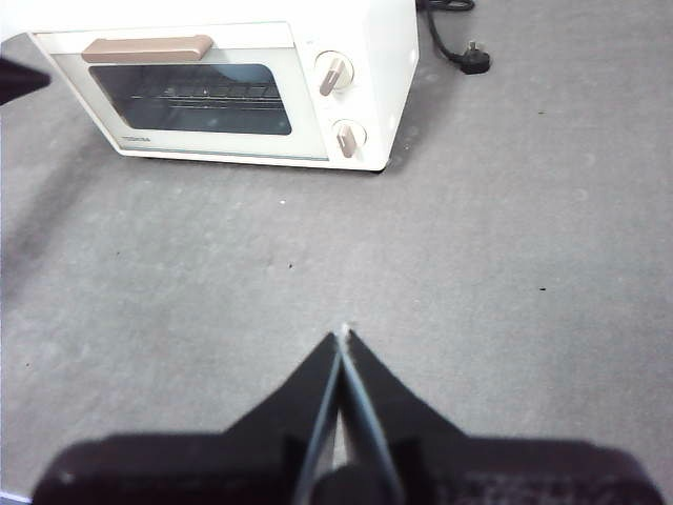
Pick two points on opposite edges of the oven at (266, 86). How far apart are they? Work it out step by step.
True size ~ 39.1 cm
Endpoints: (69, 86), (410, 86)
Apparent size = 410 - 69 = 341 px
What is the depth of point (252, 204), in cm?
56.7
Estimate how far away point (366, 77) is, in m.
0.430
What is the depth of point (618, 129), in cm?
52.9
